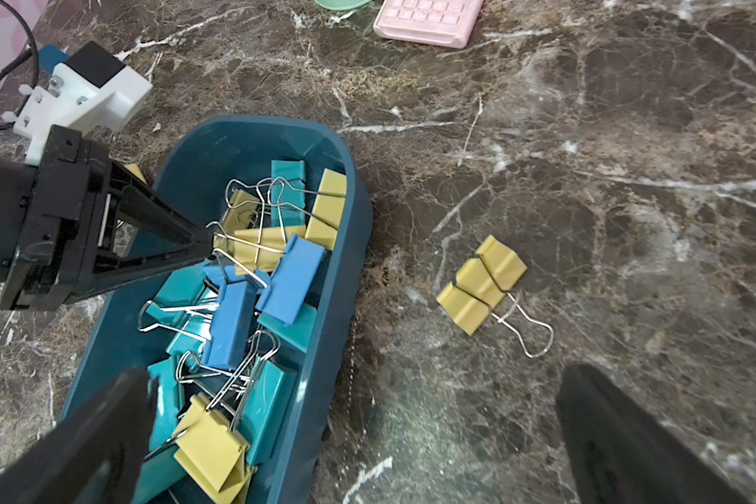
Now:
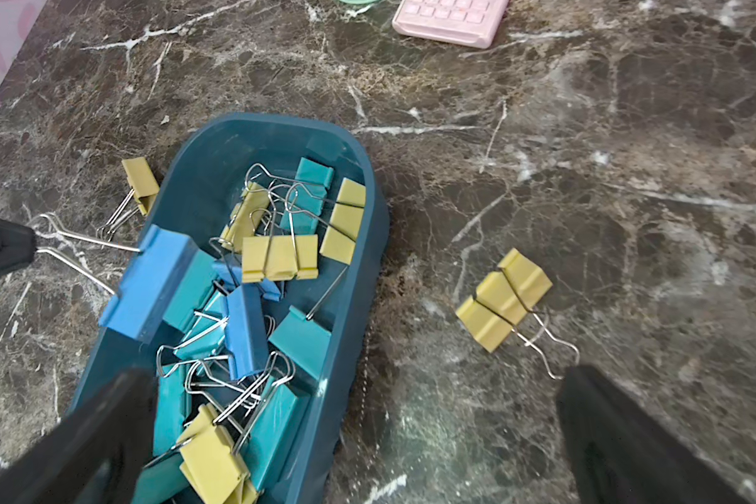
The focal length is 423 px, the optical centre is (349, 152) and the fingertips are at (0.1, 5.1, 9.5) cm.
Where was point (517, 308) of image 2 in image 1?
[493, 290]
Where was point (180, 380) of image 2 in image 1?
[172, 373]
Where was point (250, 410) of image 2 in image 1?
[240, 393]
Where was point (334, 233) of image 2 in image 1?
[317, 223]
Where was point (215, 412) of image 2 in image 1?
[208, 399]
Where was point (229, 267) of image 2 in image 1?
[222, 267]
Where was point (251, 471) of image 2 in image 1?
[249, 442]
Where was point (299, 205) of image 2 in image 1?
[284, 199]
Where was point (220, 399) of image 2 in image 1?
[212, 387]
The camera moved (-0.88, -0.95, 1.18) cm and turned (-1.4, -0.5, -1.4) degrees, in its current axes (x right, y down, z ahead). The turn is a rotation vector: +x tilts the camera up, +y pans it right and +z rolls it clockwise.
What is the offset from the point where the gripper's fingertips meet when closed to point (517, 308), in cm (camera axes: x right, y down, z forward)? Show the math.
Same point in image 1: (493, 290)
Lens distortion: small
Without the rotation = (493, 290) rotated by (1.4, 0.5, 1.4) degrees = (493, 283)
Disparity in y = 283 - 308 = -25 px
Pixels from centre = 283 - 152 = 131 px
Depth = (focal length · move down - pixels from centre · move ahead) / disparity = (423 · (-0.95) - 131 · 1.18) / (-25) = (-401.85 - 154.58) / (-25) = -556.43 / (-25) = 22.3 cm
Right of the camera ≈ 8.9 cm
Down from the camera ≈ 7.7 cm
From the fingertips = (right, down, depth) - fingertips = (8.9, 7.7, 22.3) - (0.1, 5.1, 9.5) = (8.8, 2.6, 12.8) cm
Between the fingers? no
